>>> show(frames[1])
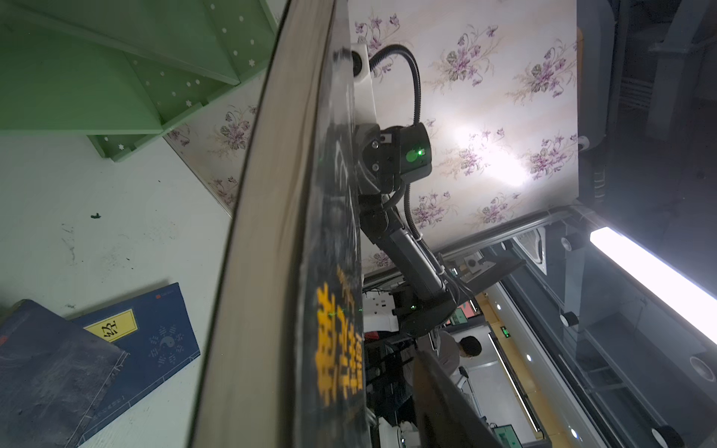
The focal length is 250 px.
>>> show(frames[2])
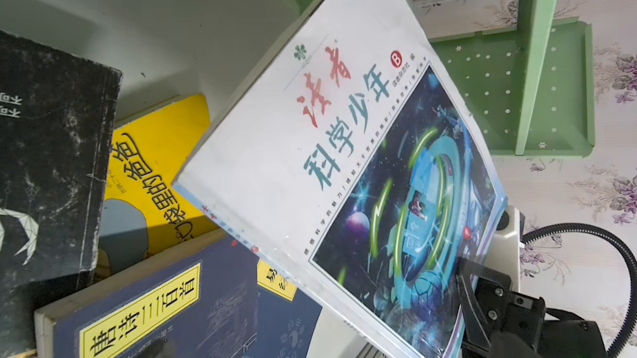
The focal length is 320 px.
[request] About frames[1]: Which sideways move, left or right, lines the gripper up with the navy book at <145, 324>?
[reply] left
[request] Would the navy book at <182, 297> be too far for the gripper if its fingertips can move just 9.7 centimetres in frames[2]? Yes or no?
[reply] Yes.
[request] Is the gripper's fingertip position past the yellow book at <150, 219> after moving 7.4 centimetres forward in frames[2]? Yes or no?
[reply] No.
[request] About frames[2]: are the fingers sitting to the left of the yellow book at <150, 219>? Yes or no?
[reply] No.
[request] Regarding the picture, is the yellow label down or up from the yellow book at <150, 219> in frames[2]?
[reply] down
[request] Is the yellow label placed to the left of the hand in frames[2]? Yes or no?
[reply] Yes.
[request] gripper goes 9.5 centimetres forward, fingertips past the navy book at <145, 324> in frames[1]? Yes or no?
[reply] No.
